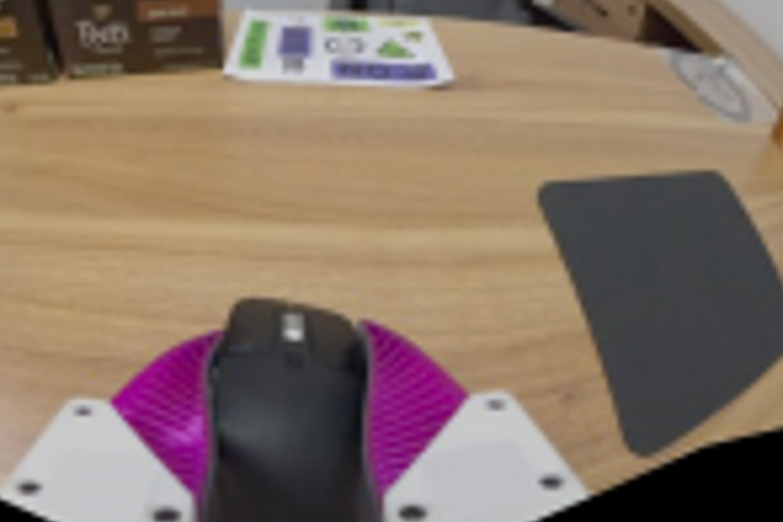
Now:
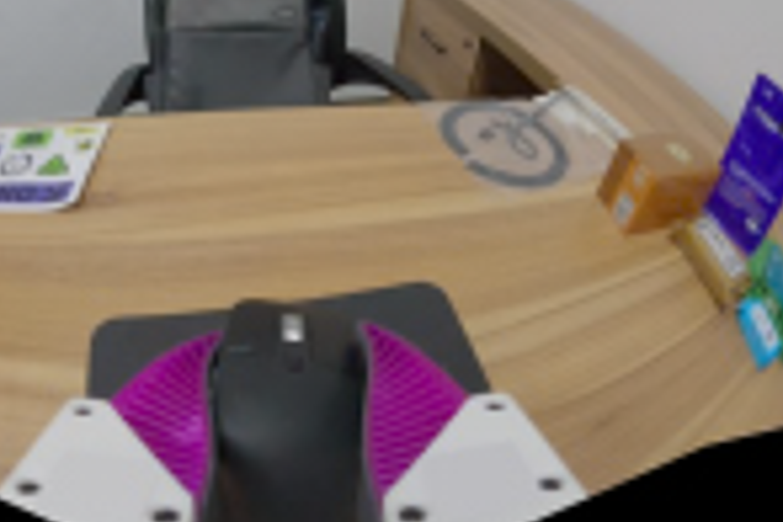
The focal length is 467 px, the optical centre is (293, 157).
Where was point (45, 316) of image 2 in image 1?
[478, 182]
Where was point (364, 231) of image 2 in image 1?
[669, 132]
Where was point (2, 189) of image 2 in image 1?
[344, 65]
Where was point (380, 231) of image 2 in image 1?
[677, 133]
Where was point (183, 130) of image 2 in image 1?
[498, 36]
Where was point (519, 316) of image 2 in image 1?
[761, 204]
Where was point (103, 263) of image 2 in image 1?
[506, 136]
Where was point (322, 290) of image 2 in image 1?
[667, 168]
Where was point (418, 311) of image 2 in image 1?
[719, 189]
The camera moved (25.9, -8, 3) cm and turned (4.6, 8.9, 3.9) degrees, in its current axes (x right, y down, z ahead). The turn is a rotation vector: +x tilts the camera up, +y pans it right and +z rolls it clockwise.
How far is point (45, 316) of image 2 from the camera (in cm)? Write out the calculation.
In image 1: (478, 182)
Lens distortion: too large to triangulate
Depth ~ 28.8 cm
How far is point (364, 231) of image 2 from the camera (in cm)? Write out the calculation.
In image 1: (669, 132)
Lens distortion: too large to triangulate
Depth ~ 38.1 cm
